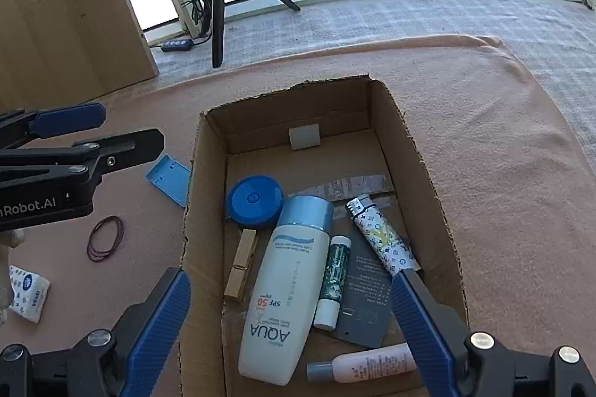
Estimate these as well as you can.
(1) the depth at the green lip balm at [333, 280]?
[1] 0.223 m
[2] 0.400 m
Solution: 1
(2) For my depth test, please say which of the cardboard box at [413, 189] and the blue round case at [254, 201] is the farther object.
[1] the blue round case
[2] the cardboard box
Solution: 1
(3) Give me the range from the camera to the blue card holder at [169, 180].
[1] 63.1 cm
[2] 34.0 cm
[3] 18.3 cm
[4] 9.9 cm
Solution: 2
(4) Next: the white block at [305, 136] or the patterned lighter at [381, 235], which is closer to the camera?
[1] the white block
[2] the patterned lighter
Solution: 2
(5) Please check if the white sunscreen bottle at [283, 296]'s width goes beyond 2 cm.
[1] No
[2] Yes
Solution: 2
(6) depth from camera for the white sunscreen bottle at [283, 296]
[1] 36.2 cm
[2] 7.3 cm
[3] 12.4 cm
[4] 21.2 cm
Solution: 4
